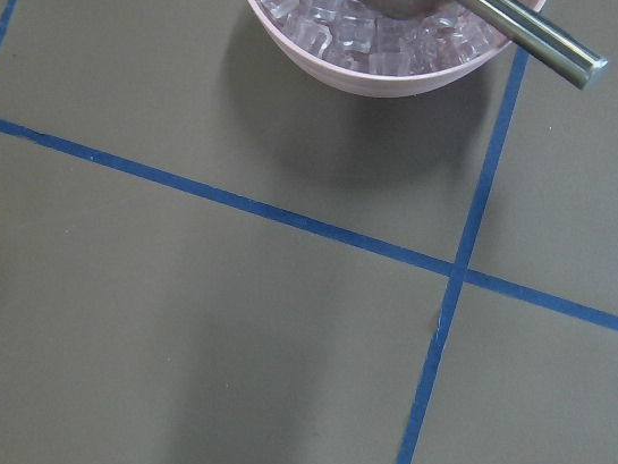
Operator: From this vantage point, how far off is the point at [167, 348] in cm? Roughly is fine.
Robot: ~37 cm
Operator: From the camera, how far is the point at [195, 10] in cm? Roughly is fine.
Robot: ~41 cm
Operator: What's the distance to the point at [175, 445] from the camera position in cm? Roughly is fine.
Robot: ~36 cm
